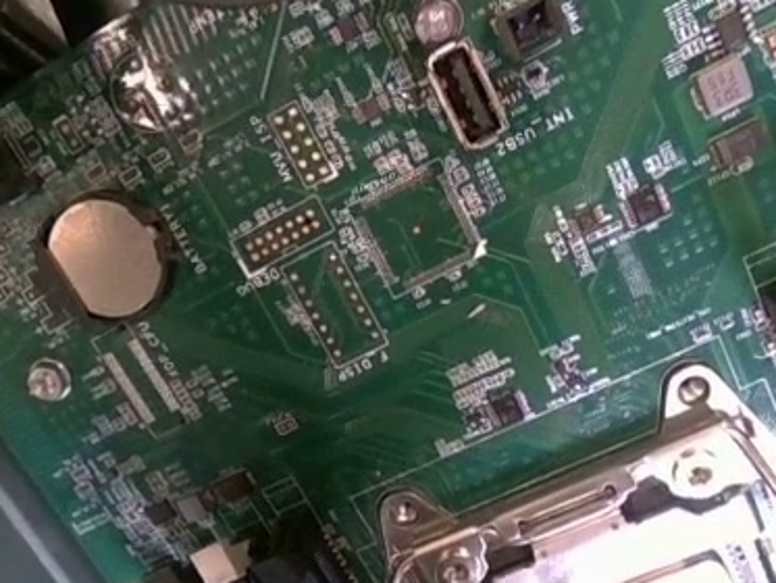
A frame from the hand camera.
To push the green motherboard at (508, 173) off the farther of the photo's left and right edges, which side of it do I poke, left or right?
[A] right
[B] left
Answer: [A] right
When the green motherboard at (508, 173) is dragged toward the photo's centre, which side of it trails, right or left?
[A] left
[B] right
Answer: [B] right
